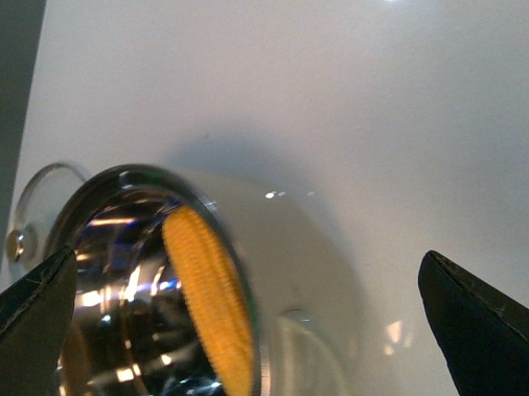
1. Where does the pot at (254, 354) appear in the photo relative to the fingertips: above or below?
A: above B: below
B
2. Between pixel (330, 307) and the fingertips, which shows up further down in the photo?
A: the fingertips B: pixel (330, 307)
B
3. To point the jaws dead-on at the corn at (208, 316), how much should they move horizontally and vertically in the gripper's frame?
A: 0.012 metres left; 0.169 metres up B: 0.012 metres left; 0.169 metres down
B
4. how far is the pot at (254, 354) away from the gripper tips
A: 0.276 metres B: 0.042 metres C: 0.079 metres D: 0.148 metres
D
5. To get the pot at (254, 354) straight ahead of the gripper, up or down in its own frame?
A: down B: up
A
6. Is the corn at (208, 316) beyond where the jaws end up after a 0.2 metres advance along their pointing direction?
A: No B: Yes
A
